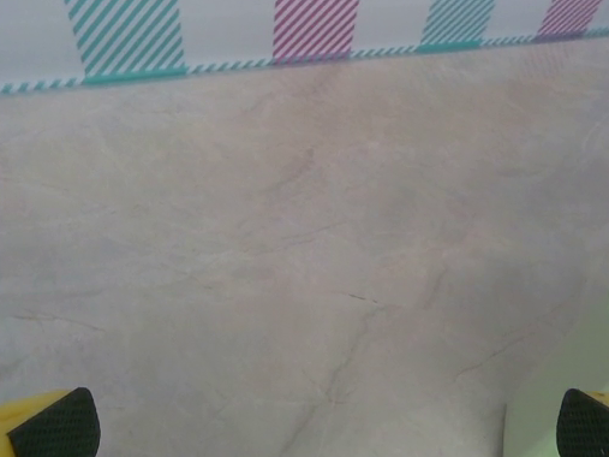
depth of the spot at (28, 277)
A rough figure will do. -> 11 in
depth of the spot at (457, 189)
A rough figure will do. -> 14 in
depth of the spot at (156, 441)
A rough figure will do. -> 9 in
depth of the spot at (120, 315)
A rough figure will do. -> 11 in
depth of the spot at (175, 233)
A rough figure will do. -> 12 in
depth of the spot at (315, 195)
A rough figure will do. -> 14 in
